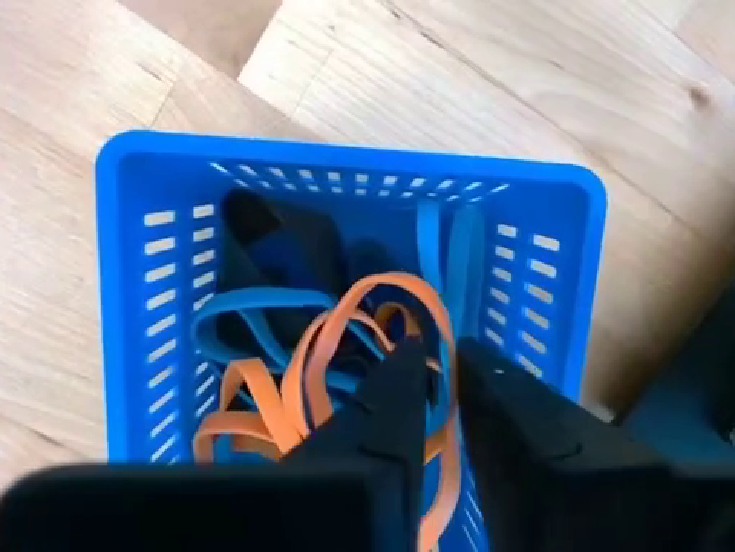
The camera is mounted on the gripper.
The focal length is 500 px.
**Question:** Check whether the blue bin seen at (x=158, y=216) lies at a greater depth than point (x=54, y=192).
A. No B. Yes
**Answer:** A.

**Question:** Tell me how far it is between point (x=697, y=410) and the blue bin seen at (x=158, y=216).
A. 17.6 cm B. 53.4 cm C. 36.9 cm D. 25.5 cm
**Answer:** A.

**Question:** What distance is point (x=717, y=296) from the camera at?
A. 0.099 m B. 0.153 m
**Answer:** B.

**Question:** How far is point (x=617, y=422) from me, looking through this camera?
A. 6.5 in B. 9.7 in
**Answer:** A.

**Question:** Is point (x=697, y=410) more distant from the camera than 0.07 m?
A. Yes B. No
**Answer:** A.

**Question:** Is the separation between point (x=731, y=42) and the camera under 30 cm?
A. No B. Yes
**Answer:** B.

